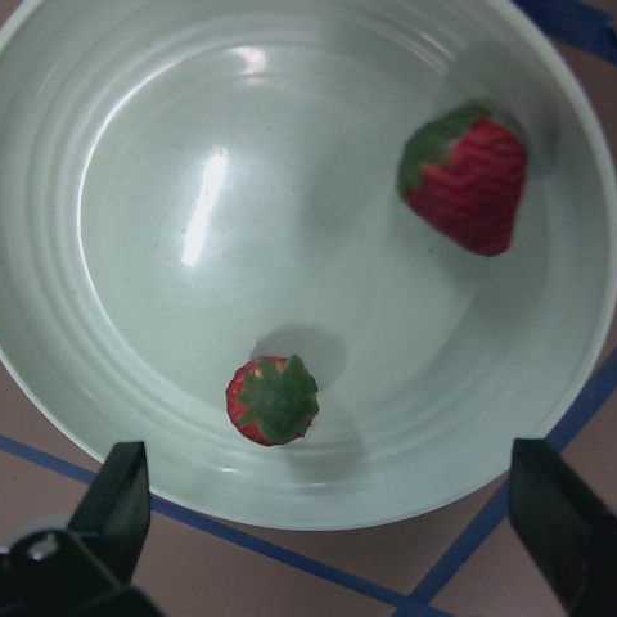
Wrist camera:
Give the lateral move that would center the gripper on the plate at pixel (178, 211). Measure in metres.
Approximately 0.046 m to the left.

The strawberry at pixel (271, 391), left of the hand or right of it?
left

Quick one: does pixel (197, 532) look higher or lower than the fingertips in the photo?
In the photo, pixel (197, 532) appears lower than the fingertips.

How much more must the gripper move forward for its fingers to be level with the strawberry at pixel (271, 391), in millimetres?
Roughly 37 mm.

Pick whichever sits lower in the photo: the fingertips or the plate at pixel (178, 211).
In the photo, the fingertips appear lower than the plate at pixel (178, 211).

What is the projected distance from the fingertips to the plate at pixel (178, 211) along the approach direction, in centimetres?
4.5 cm more.

